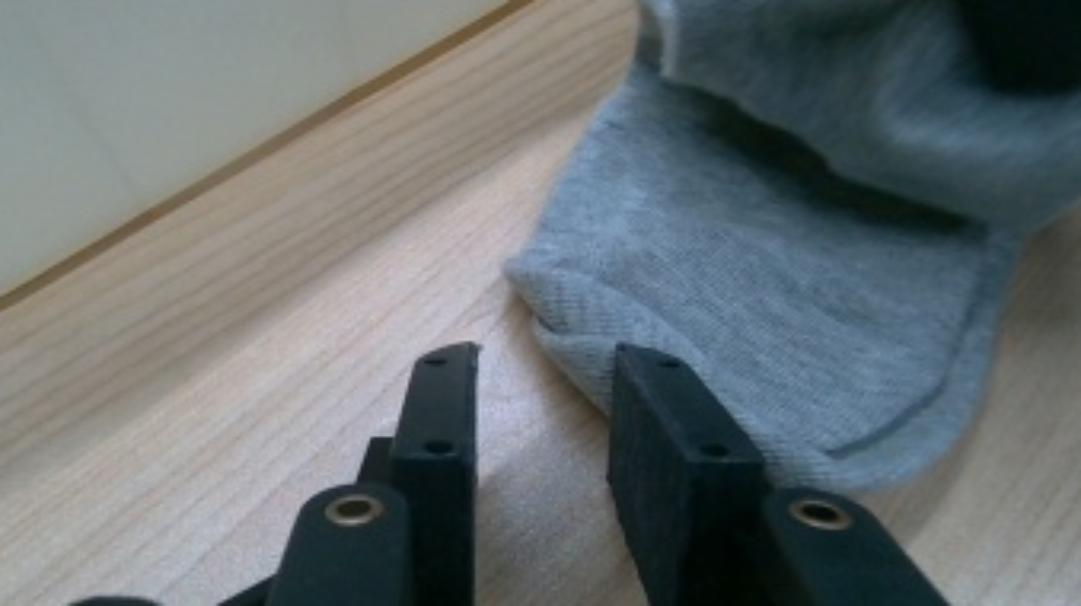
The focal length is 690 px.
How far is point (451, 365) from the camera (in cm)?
9.5
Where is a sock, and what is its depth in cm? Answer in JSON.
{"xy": [725, 253], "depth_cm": 11.7}
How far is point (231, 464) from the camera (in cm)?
11.9
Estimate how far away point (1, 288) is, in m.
0.135
